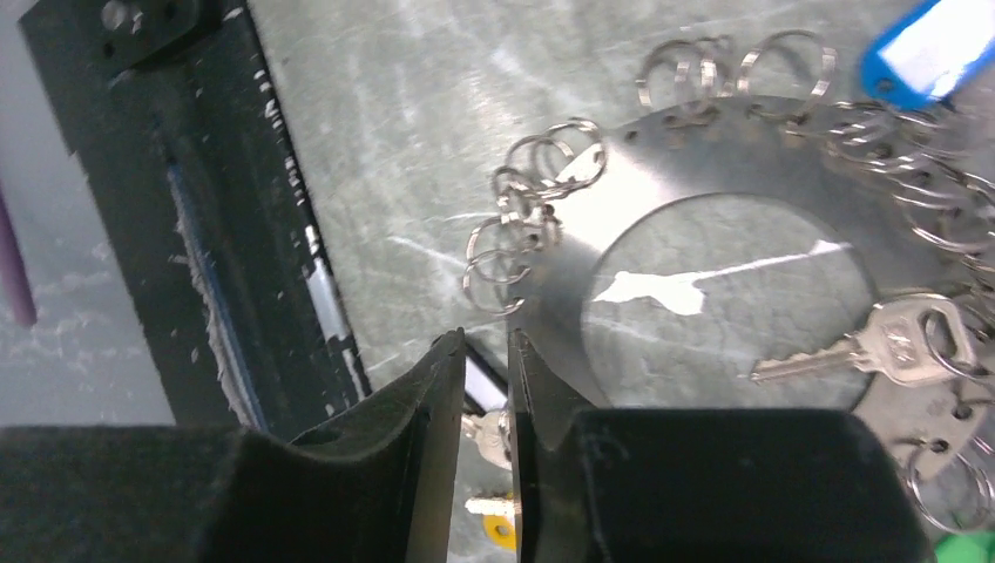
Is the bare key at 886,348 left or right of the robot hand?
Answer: Right.
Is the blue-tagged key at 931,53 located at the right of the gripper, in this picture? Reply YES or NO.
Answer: YES.
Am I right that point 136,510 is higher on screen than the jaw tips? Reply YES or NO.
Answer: NO.
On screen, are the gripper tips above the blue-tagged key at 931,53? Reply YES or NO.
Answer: NO.
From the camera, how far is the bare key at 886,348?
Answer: Roughly 143 mm.
